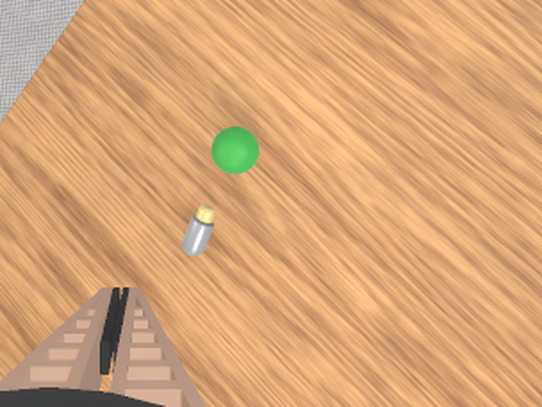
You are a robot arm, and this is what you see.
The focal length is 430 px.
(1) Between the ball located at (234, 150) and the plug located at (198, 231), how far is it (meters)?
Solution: 0.084
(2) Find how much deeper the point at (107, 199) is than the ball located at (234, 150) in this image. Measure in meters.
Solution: 0.067
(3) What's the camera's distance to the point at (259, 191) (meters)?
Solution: 0.391
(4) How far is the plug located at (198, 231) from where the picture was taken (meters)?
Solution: 0.384
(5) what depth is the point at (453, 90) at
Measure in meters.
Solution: 0.355
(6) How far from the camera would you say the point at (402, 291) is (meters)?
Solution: 0.396
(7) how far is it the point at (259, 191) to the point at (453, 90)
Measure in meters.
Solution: 0.165
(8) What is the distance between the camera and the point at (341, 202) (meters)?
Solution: 0.385
